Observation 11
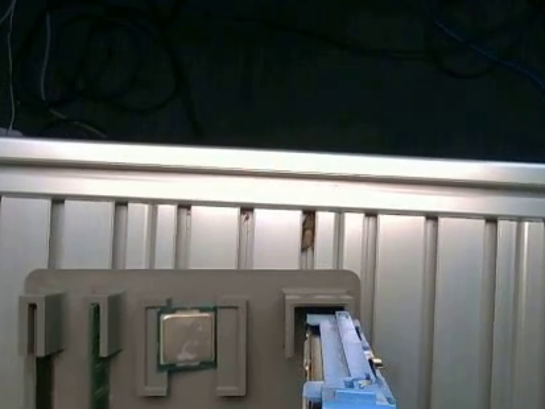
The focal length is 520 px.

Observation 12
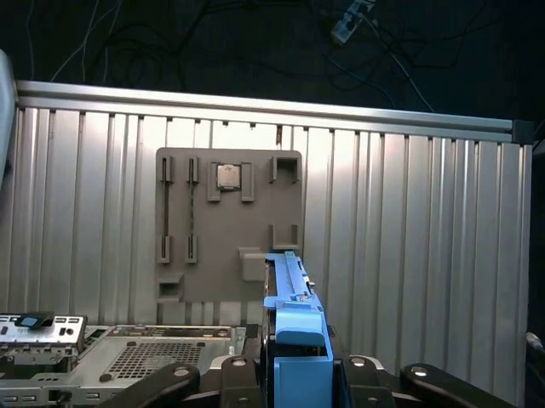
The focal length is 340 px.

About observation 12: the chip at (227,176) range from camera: 47.2 cm
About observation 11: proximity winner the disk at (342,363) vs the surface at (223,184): the disk at (342,363)
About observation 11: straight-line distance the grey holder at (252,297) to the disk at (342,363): 16.5 cm
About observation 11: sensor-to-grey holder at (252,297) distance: 32.5 cm
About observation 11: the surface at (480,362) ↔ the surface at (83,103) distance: 109.9 cm
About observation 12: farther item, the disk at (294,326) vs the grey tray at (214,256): the grey tray
